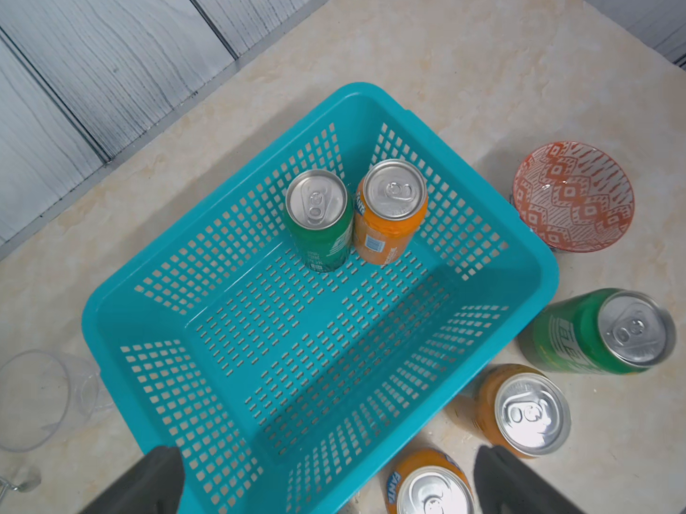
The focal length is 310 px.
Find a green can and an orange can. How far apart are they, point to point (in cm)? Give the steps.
Green can: pixel (606, 331), depth ≈ 23.7 cm
Orange can: pixel (390, 195), depth ≈ 26.3 cm
Offset in the image plane ≈ 18.6 cm
Depth offset = 26.3 - 23.7 = 2.6 cm
Straight-line distance = √(offset in the image plane² + depth offset²) = √(18.6² + 2.6²) = 18.8 cm
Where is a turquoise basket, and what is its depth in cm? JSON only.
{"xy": [272, 366], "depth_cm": 35.2}
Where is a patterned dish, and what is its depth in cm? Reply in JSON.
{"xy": [572, 194], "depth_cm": 35.4}
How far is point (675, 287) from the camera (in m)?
0.344
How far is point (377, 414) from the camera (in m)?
0.283
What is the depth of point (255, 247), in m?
0.363
